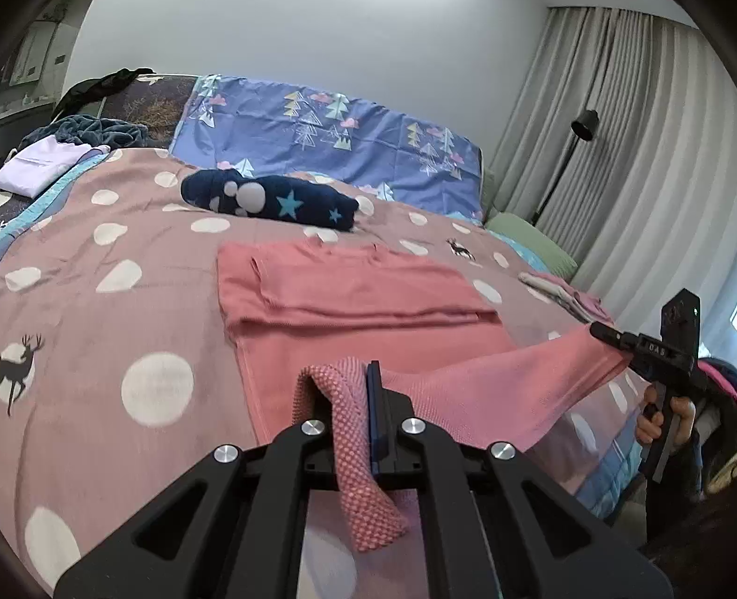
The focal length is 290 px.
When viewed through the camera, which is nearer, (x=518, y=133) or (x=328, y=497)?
(x=328, y=497)

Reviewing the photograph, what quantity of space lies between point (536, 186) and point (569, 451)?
1.548 meters

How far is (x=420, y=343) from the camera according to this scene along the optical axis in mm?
341

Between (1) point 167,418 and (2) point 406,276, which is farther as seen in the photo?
(2) point 406,276

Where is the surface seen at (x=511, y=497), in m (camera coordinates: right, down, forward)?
(0.033, 0.046, 0.048)

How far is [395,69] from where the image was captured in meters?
1.108

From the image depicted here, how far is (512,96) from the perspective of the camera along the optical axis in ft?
4.405

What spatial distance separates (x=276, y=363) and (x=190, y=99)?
4.014ft

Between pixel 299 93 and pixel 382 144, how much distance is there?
447 mm

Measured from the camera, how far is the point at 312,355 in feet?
0.883

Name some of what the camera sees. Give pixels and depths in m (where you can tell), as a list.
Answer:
- pink garment (367,321): 0.339 m
- dotted blanket (110,321)
- pillow (535,241): 1.161 m
- navy star cloth (274,202): 0.516 m

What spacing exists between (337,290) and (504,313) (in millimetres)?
305

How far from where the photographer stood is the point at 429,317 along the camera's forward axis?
15.42 inches

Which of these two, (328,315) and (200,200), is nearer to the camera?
(328,315)

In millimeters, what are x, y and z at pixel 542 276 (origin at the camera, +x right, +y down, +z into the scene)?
(524, -67, 744)

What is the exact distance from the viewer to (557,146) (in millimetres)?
1184

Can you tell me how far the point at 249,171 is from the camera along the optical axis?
3.075ft

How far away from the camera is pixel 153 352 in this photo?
0.199 m
